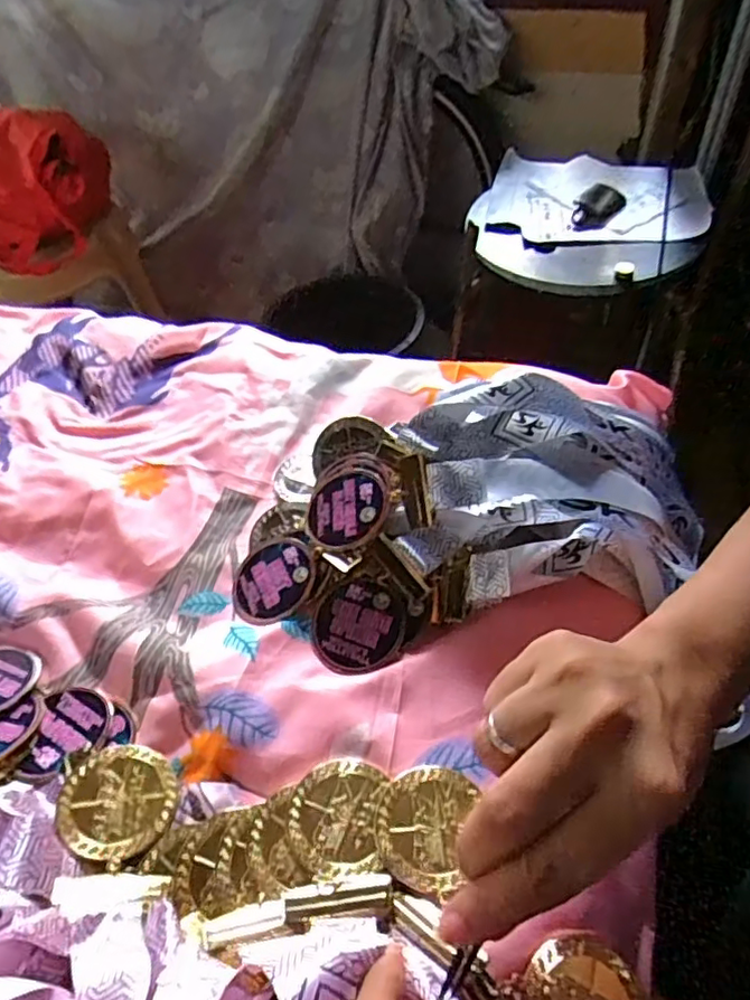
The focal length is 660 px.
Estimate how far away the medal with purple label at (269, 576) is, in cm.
37.1
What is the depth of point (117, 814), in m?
0.294
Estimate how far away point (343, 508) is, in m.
0.371
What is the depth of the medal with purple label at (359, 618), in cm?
34.8
